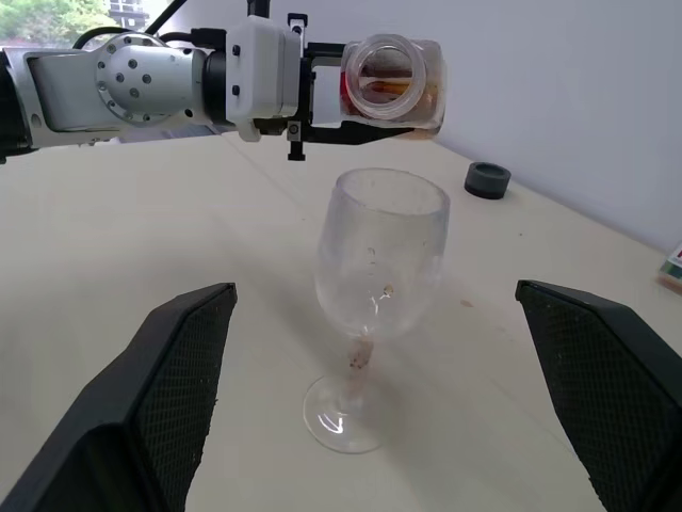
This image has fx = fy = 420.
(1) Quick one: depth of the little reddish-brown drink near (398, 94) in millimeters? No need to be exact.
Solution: Looks like 228 mm.
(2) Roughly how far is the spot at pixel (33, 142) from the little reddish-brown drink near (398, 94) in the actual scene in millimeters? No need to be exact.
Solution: About 234 mm, straight-line.
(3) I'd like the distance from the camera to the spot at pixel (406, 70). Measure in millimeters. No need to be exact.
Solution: Estimated at 223 mm.
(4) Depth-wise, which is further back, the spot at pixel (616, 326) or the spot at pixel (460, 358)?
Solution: The more distant is the spot at pixel (460, 358).
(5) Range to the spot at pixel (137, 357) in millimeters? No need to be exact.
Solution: About 66 mm.
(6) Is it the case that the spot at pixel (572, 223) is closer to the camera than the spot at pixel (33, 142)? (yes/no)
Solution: no
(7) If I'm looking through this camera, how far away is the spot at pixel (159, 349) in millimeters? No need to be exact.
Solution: Roughly 67 mm from the viewpoint.
